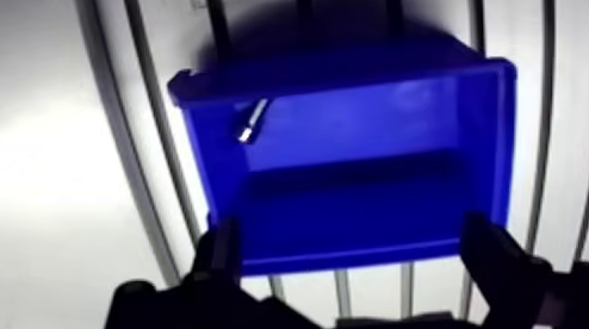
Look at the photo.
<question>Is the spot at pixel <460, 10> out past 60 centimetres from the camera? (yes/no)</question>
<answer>no</answer>
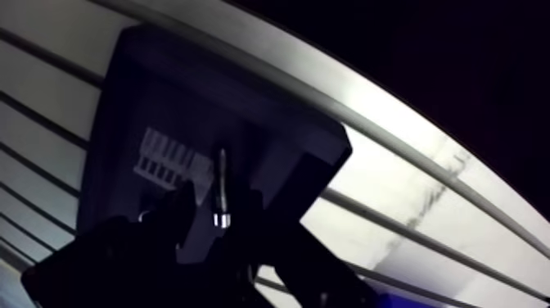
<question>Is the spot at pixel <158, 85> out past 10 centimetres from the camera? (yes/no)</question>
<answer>yes</answer>
